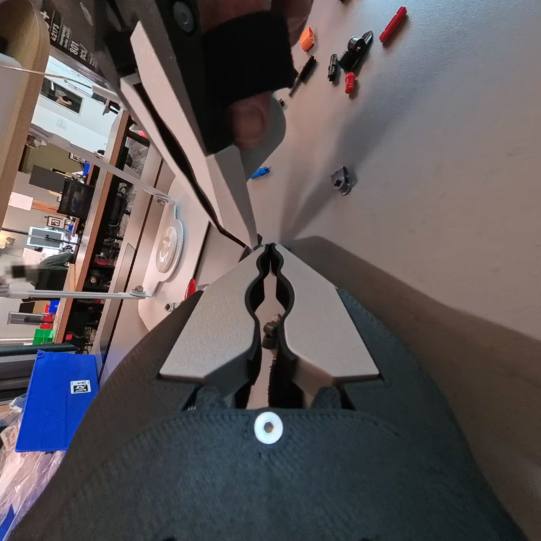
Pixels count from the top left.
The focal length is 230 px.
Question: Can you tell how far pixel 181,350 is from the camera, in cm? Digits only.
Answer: 7.0

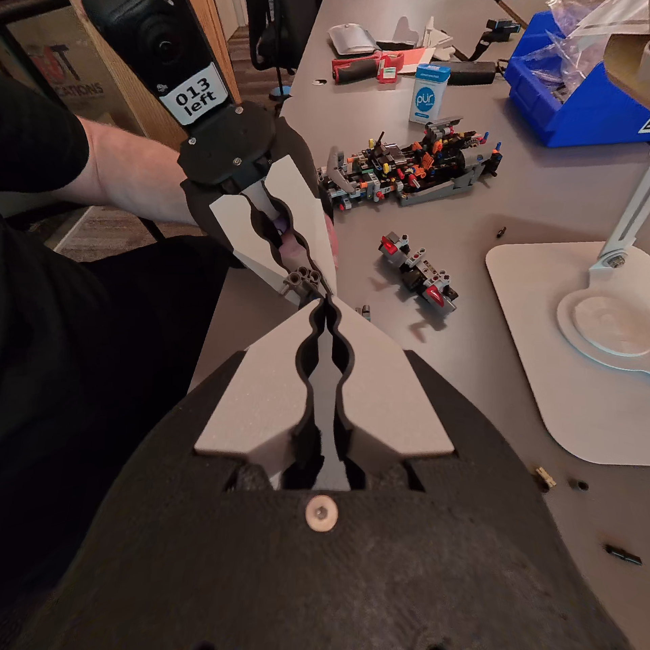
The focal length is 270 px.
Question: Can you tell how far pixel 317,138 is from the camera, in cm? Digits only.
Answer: 48.3

